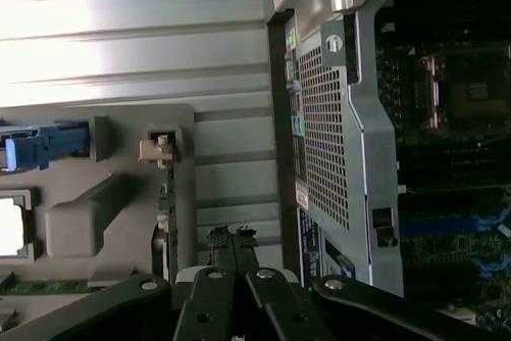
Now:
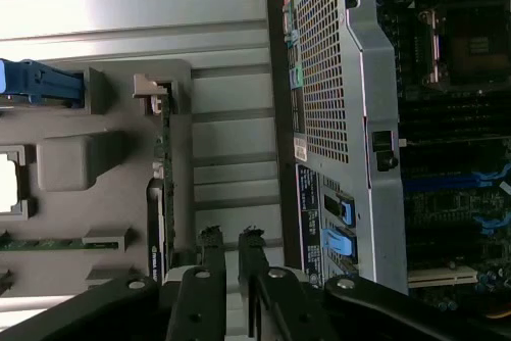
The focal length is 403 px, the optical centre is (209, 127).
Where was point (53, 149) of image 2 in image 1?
[62, 219]
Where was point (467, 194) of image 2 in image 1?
[466, 236]
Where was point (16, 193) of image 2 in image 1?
[22, 237]
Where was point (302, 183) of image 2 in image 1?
[303, 226]
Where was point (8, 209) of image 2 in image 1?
[14, 253]
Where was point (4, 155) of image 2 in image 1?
[10, 200]
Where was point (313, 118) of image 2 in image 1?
[315, 172]
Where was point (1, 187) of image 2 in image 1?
[7, 232]
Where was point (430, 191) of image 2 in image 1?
[430, 234]
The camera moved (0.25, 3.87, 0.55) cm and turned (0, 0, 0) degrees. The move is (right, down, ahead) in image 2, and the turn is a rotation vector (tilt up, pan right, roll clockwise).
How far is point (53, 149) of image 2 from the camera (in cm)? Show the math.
Same point in image 1: (62, 219)
Lens distortion: small
Without the rotation = (62, 219) rotated by (0, 0, 0) degrees = (62, 219)
Parallax in y = 219 - 149 = 70 px
Pixels from centre = 219 - 127 = 92 px
Depth = (focal length * move down - pixels from centre * move ahead) / parallax = (403 * 3.87 - 92 * 0.55) / 70 = (1559.61 - 50.6) / 70 = 1509.01 / 70 = 21.6 cm
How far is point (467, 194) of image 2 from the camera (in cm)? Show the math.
Same point in image 1: (466, 236)
Lens distortion: small
Without the rotation = (466, 236) rotated by (0, 0, 0) degrees = (466, 236)
Parallax in y = 236 - 194 = 42 px
Pixels from centre = 236 - 127 = 109 px
Depth = (focal length * move down - pixels from centre * move ahead) / parallax = (403 * 3.87 - 109 * 0.55) / 42 = (1559.61 - 59.95) / 42 = 1499.66 / 42 = 35.7 cm
